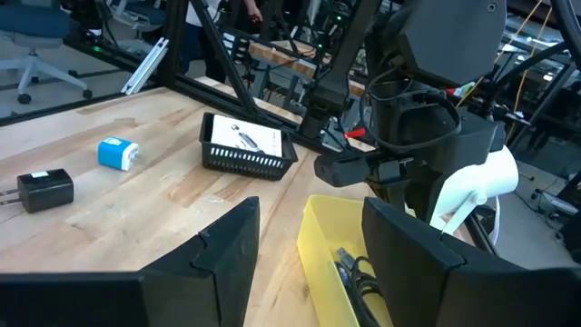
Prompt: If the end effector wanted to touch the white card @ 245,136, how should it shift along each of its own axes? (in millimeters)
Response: Left 81 millimetres, down 76 millimetres, forward 370 millimetres.

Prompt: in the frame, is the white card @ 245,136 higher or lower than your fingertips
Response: Higher.

